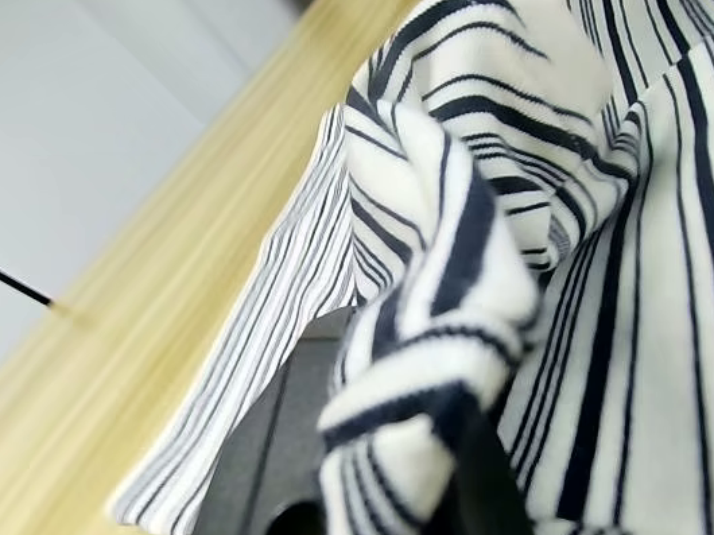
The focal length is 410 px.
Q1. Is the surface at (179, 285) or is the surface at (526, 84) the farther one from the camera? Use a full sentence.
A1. From the camera's viewpoint, the farther of the surface at (179, 285) and the surface at (526, 84) is the surface at (179, 285).

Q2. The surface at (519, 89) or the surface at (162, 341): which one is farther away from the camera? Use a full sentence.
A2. Between the surface at (519, 89) and the surface at (162, 341), the more distant from the lens is the surface at (162, 341).

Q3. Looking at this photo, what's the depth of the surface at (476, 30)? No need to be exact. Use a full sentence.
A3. The camera is separated from the surface at (476, 30) by 3 in.

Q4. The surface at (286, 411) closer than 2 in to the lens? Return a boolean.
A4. false

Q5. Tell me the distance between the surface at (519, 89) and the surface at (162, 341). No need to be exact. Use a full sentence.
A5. The actual distance between the surface at (519, 89) and the surface at (162, 341) is close to 11 in.

